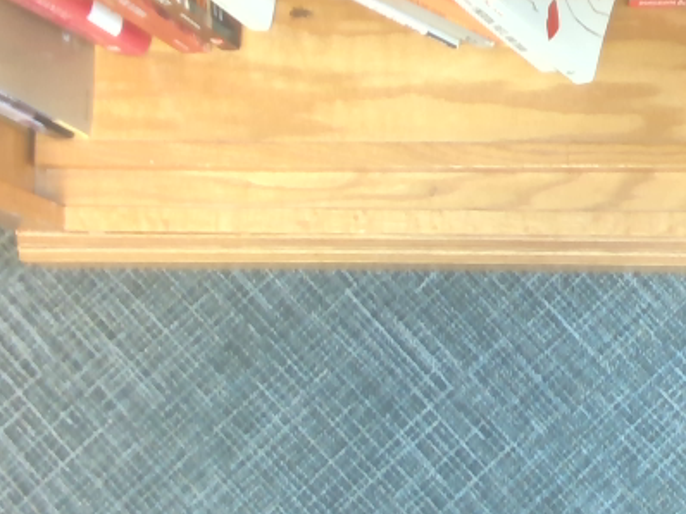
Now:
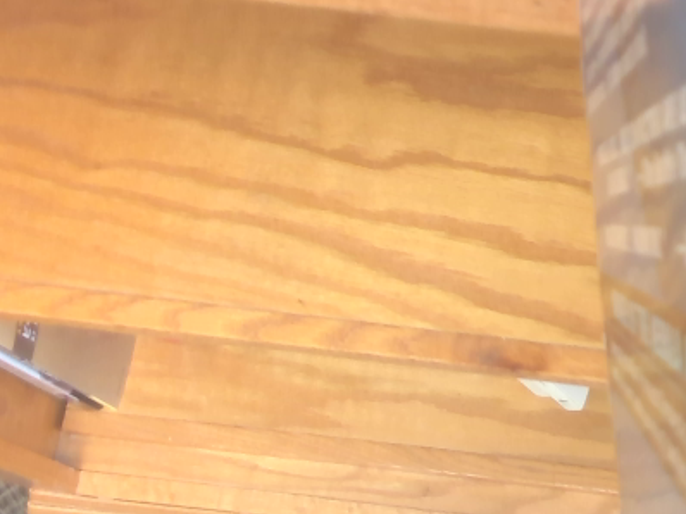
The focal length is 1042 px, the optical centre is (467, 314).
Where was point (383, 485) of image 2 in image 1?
[387, 189]
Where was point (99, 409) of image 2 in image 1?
[70, 137]
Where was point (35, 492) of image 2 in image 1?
[22, 234]
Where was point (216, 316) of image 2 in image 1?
out of view
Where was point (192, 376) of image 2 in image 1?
[163, 93]
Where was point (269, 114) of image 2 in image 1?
out of view
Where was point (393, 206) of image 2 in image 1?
out of view
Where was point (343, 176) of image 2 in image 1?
out of view
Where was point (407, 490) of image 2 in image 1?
[413, 191]
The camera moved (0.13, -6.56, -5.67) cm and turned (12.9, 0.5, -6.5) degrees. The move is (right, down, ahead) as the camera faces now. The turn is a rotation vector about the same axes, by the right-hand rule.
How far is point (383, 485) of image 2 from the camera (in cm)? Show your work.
In image 1: (387, 189)
Lens distortion: small
With the camera's turn undone = (387, 189) rotated by (-12.9, -0.5, 6.5) degrees = (379, 415)
Parallax in y = 415 - 485 = -70 px
Pixels from centre = 415 - 314 = 101 px
Depth = (focal length * move down - pixels from centre * move ahead) / parallax = (1042 * (-6.56) - 101 * (-5.67)) / (-70) = (-6835.52 - (-572.67)) / (-70) = -6262.85 / (-70) = 89.5 cm
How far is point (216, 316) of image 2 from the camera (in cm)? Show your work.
In image 1: out of view, so can't triangulate
Estimated depth ≈ 54.0 cm
